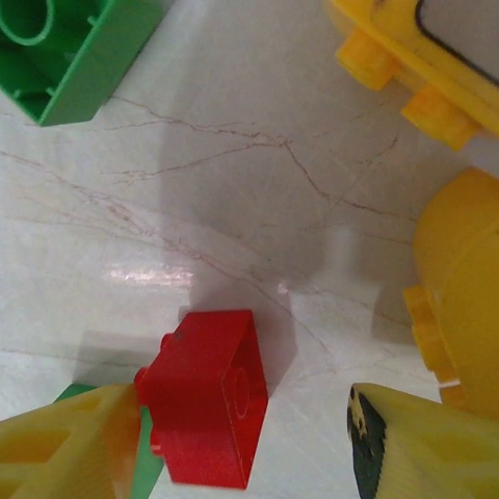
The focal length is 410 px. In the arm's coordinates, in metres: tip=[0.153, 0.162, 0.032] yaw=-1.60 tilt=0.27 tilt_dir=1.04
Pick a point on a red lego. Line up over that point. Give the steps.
Red lego: at (203, 389)
Spot straight below the gripper: (242, 404)
Error right in the image ≈ -0.007 m
Error up in the image ≈ 0.007 m
Image right, in the arm's axes = (cos(yaw), sin(yaw)) = (cos(-1.60), sin(-1.60)) = (-0.029, -1.000)
Image up, in the arm's axes = (-sin(yaw), cos(yaw)) = (1.000, -0.029)
Move = error right * image right + error up * image up = -0.007 * (-0.029, -1.000) + 0.007 * (1.000, -0.029) = (0.007, 0.007) m
Target = tip + move = (0.153, 0.162) + (0.007, 0.007) = (0.160, 0.169) m
Length of the move = sqrt(0.007^2 + 0.007^2) = 0.010 m
Lined up already (within 0.02 m)? 0.010 < 0.02, so yes
